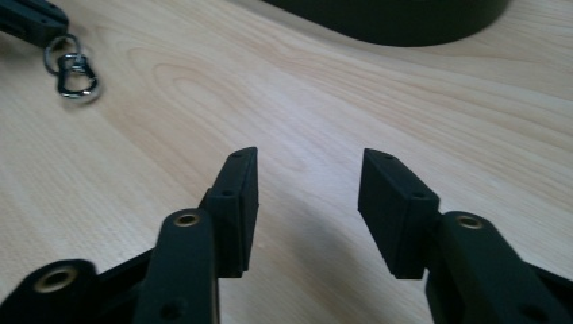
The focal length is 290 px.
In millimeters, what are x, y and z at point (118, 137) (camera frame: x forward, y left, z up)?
(163, 94, 14)

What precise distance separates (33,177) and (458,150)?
218 mm

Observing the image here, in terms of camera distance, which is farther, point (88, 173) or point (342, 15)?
point (342, 15)

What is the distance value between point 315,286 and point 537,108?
0.144 m

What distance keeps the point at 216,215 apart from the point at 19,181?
0.482ft

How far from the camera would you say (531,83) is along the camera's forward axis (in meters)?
0.158

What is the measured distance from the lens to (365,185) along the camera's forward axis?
95 mm

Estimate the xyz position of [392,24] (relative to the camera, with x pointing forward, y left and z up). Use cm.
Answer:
(17.0, -6.2, 7.9)

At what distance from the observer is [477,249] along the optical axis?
0.196ft

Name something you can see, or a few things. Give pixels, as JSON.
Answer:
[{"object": "key ring", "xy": [72, 64]}]

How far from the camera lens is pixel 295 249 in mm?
124

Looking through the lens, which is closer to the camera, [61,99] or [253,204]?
[253,204]

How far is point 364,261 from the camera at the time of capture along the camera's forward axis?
11.9 centimetres

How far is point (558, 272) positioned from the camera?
4.38 inches

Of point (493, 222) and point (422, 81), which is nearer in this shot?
point (493, 222)

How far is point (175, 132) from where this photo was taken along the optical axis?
0.161 meters

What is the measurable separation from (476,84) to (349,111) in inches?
2.84

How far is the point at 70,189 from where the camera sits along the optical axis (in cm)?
14.8
